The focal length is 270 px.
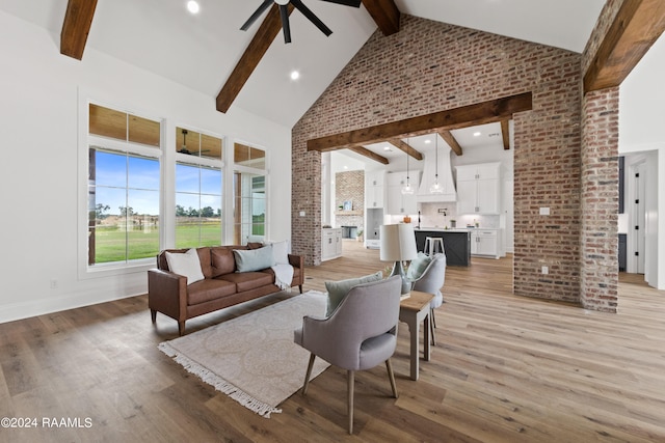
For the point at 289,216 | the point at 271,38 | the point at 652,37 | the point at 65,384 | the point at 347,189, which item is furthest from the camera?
the point at 347,189

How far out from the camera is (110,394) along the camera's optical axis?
1.93 meters

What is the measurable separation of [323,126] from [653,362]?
640 cm

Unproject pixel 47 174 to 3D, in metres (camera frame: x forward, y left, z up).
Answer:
(3.51, 3.65, 0.60)

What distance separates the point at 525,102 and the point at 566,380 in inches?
160

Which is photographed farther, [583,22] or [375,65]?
[375,65]

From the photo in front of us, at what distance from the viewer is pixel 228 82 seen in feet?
17.1

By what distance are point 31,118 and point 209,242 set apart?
300 cm

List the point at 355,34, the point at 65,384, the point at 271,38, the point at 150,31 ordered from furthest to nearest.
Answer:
the point at 355,34 → the point at 271,38 → the point at 150,31 → the point at 65,384

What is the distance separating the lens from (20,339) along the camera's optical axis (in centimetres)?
273

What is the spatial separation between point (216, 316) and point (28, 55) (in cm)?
397

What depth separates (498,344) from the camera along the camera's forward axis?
2.70 meters

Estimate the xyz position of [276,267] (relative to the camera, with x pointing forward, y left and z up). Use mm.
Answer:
(4227, 856, -704)

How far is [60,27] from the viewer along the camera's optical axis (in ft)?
11.6

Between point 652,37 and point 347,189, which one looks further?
point 347,189

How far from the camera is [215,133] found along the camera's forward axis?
552 cm

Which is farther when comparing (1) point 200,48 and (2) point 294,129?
(2) point 294,129

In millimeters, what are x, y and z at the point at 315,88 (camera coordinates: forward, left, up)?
(6492, 406, 3147)

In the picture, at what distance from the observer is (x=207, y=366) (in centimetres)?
229

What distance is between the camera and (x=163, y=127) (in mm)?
4754

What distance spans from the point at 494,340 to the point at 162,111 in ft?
19.0

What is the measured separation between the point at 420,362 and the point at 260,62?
5.56 m

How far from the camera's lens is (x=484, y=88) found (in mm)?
4711
